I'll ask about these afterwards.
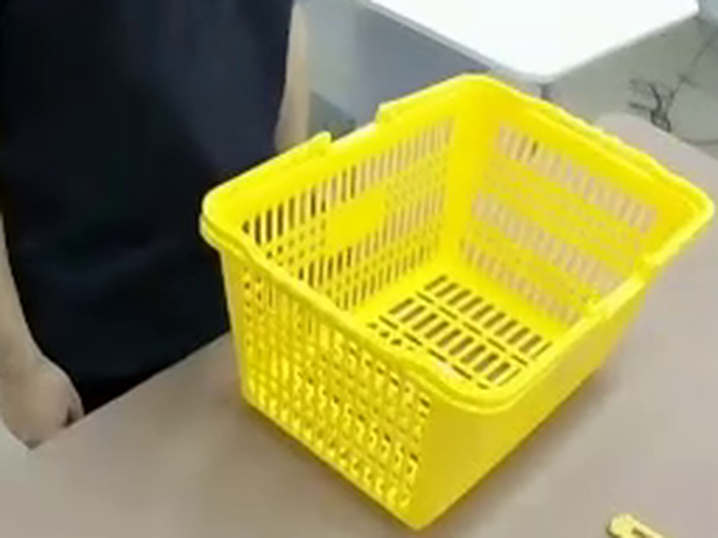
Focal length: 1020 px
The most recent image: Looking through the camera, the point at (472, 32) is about 145.0 cm away.
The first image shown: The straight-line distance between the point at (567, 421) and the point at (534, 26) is 83.0 cm.
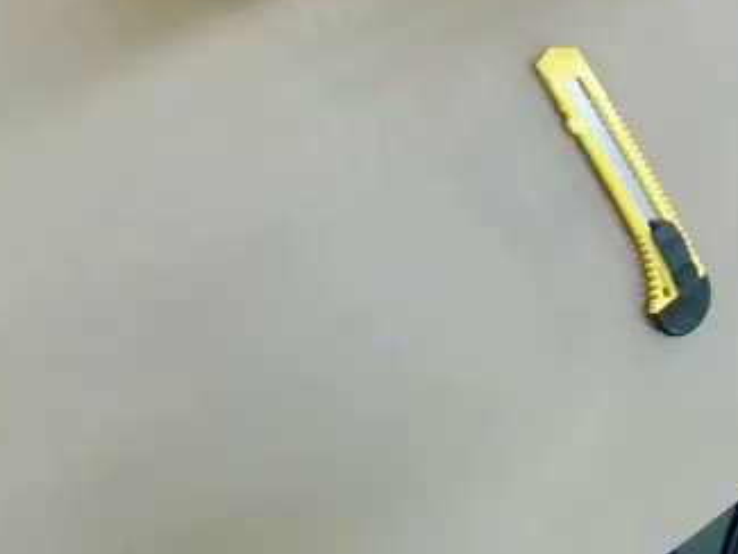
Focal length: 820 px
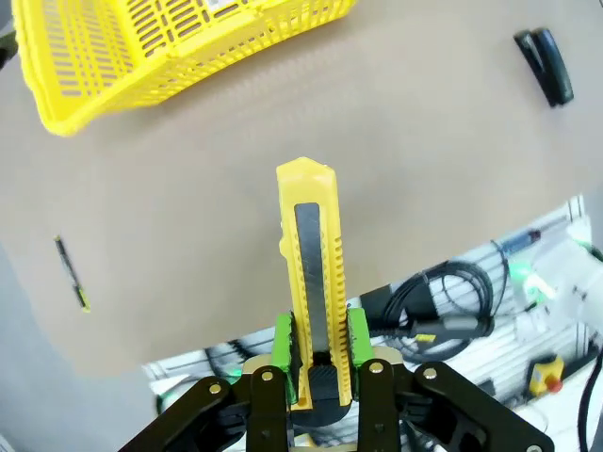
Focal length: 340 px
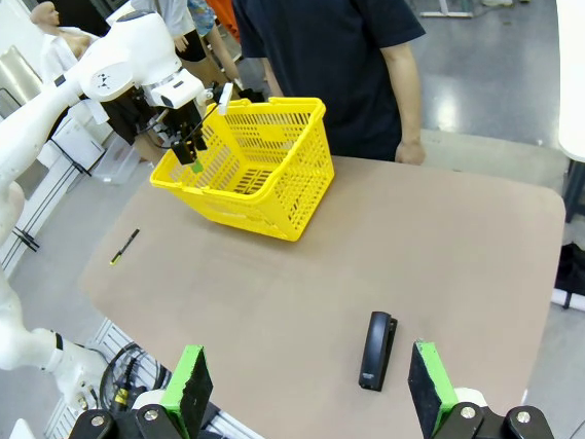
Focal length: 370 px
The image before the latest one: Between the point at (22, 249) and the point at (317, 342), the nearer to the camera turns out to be the point at (317, 342).
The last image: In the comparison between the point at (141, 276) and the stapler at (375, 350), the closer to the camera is the stapler at (375, 350).
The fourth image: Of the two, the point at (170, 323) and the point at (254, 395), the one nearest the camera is the point at (254, 395).
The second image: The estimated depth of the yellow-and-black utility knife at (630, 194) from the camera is 36.9 cm.
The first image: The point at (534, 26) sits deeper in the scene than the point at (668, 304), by 50.4 cm.
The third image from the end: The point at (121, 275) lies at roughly 32.7 cm from the camera.
